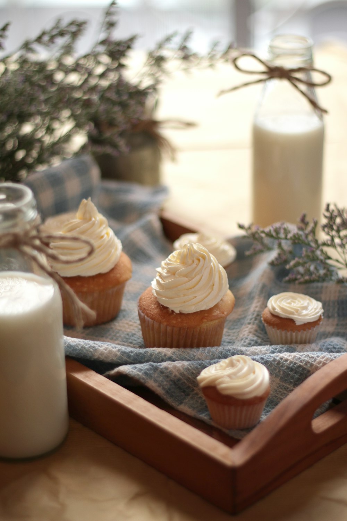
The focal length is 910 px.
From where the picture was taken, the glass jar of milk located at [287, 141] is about 77.9 centimeters away.
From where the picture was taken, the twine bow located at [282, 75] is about 76.1 centimeters away.
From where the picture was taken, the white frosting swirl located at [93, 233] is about 66.3 centimeters away.
